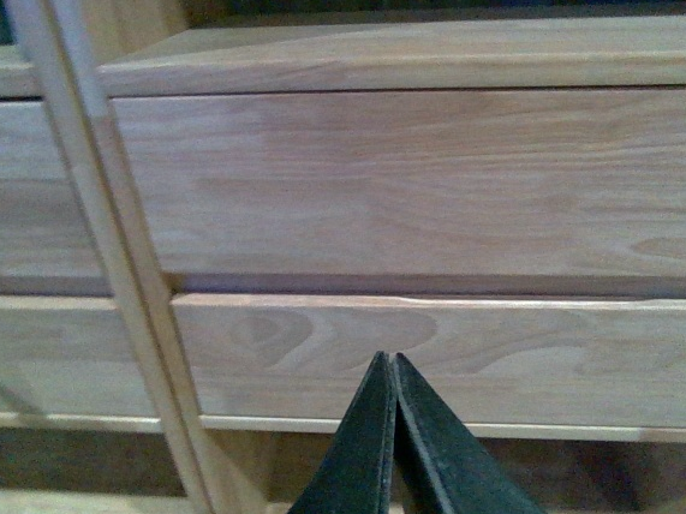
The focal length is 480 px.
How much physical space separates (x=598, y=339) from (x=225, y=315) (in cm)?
29.6

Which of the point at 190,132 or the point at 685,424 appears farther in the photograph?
the point at 685,424

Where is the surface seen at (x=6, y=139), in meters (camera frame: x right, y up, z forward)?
(-0.223, 0.078, 0.316)

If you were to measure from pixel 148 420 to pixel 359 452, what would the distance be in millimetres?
450

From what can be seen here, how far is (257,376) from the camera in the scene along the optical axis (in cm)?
41.9

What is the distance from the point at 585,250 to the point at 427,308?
0.389ft

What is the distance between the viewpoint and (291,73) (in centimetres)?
28.0

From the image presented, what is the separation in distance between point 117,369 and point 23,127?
218mm

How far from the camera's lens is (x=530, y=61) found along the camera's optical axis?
10.50 inches

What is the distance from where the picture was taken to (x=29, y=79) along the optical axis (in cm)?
29.3

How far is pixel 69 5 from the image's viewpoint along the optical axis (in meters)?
0.268

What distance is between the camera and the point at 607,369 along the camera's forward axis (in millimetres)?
387

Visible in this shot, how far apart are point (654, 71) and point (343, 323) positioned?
26.1 centimetres

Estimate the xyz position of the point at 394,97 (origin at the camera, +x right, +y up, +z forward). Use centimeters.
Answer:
(3.0, 9.4, 28.2)

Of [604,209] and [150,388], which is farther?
[150,388]

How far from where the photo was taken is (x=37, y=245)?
1.183 ft

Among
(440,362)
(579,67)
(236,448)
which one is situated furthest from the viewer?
(236,448)

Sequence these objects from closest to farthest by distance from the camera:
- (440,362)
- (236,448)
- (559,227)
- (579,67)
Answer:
1. (579,67)
2. (559,227)
3. (440,362)
4. (236,448)

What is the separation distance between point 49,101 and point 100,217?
82mm

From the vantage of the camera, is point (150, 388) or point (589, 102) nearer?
point (589, 102)

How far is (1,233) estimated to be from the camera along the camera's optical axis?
358 mm

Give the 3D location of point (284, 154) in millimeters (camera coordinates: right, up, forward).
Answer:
(-37, 65, 306)

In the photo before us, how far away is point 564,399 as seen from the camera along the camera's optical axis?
0.407 metres
